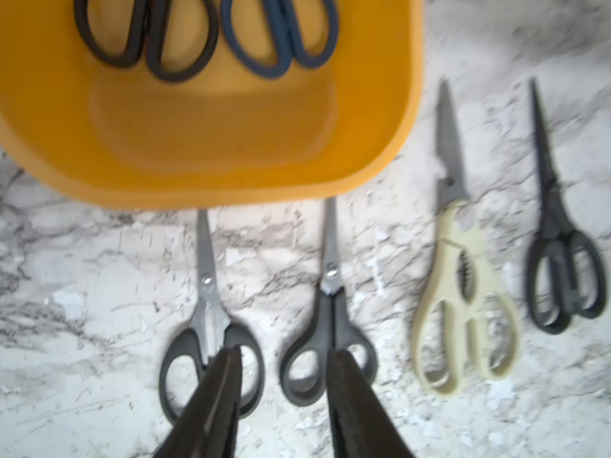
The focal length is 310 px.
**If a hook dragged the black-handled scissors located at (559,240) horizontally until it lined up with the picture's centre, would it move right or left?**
left

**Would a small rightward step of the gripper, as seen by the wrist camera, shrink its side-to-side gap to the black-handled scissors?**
yes

